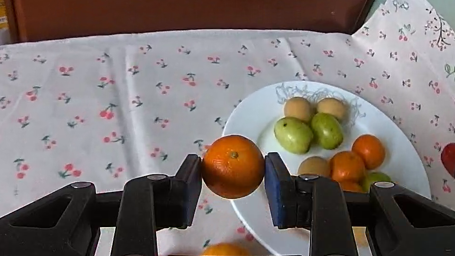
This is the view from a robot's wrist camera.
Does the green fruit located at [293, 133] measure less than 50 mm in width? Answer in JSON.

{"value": true}

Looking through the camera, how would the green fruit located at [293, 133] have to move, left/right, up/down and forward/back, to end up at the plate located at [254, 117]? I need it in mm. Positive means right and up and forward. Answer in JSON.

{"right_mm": -32, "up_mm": 12, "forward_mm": 24}

